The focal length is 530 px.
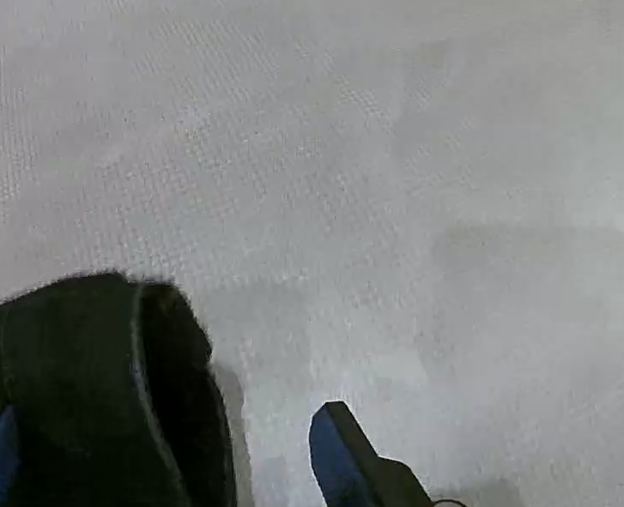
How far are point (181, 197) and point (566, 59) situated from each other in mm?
193

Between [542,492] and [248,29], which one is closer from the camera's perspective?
[542,492]

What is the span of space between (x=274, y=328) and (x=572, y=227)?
118mm

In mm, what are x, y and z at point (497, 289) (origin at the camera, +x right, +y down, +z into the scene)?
(65, 12, 177)

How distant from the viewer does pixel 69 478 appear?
0.105m

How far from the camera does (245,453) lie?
15.8 cm

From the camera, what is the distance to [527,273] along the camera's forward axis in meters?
0.178

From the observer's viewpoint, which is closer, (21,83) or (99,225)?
(99,225)

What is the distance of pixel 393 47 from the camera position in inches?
9.12

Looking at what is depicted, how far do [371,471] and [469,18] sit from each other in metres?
0.223

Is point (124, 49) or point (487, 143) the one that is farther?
point (124, 49)

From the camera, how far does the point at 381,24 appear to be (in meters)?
0.239

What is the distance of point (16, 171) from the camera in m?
0.219

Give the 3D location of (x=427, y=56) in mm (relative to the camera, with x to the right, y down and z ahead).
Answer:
(56, -88, 228)

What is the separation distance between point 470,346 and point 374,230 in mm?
53

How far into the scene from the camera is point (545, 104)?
21.2 centimetres

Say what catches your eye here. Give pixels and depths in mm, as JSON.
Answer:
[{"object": "pants", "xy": [84, 463], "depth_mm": 105}]

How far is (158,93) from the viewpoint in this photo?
231mm
